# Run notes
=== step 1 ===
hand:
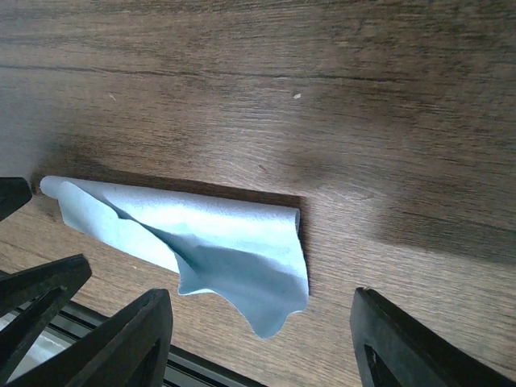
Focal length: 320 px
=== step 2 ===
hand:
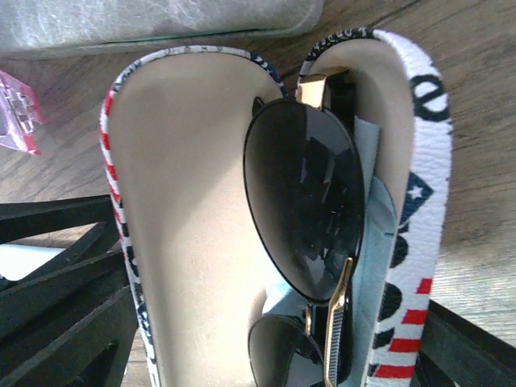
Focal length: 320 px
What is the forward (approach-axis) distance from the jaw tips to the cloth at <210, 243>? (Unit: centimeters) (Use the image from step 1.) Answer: Approx. 4.8 cm.
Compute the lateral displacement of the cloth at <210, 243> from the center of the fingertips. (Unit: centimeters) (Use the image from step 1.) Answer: Should be 2.3 cm to the left.
